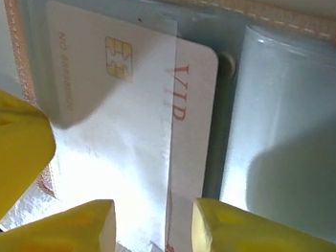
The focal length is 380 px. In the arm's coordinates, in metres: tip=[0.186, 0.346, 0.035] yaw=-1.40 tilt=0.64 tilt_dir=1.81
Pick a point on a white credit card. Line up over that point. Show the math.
White credit card: at (133, 131)
Where the gripper would land: (187, 183)
Offset right in the picture ≈ -0.019 m
Offset up in the picture ≈ 0.009 m
Picture right, in the arm's axes = (cos(yaw), sin(yaw)) = (cos(-1.40), sin(-1.40)) = (0.170, -0.985)
Picture up, in the arm's axes = (-sin(yaw), cos(yaw)) = (0.985, 0.170)
Move = offset right · picture right + offset up · picture up = -0.019 · (0.170, -0.985) + 0.009 · (0.985, 0.170) = (0.006, 0.020) m
New position = tip + move = (0.186, 0.346) + (0.006, 0.020) = (0.192, 0.366) m
Length of the move = √(0.006² + 0.020²) = 0.021 m
Lined up before moving (within 0.02 m)? 0.021 ≥ 0.02, so no
